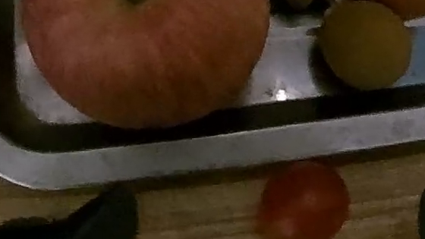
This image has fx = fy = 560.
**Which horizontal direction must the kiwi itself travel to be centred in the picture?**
left

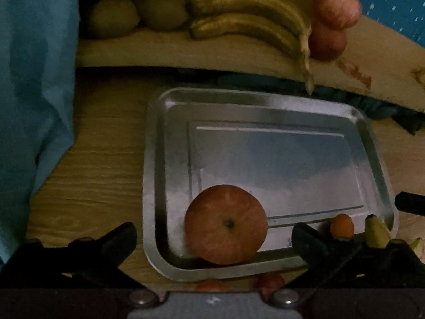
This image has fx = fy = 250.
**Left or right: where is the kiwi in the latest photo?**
left

